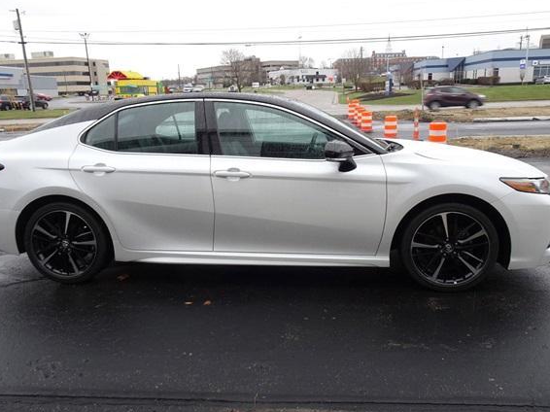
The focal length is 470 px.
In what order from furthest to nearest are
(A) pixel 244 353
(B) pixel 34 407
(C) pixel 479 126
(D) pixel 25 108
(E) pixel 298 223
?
(D) pixel 25 108, (C) pixel 479 126, (E) pixel 298 223, (A) pixel 244 353, (B) pixel 34 407

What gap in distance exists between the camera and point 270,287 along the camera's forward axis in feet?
13.2

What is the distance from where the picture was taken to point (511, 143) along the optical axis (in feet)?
39.2

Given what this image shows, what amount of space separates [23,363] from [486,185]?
3.47m

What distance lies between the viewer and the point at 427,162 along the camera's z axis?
367 cm

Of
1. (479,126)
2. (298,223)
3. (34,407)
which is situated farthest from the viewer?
(479,126)

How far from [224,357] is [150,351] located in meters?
0.51

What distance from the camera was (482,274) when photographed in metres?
3.73

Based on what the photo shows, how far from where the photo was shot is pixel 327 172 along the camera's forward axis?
3626 mm

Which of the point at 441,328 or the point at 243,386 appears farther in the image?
the point at 441,328

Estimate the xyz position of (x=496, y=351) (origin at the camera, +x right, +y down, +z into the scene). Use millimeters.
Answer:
(1404, 922, 2993)

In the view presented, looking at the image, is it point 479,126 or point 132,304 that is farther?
point 479,126

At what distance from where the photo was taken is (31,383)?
9.08ft

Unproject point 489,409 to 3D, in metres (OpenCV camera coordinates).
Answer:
(1.11, 1.06, 2.46)

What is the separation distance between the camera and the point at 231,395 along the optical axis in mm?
2611

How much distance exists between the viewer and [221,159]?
3753 millimetres

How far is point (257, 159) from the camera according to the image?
3736mm

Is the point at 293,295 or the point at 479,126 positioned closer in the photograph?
the point at 293,295

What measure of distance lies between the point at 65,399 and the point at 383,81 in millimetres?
66217

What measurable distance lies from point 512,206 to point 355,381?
1.88 m

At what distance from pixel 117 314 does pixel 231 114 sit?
183 cm

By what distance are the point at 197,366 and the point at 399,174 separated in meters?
2.04

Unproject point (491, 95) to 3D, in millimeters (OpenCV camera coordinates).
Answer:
(18553, -9474, 39967)
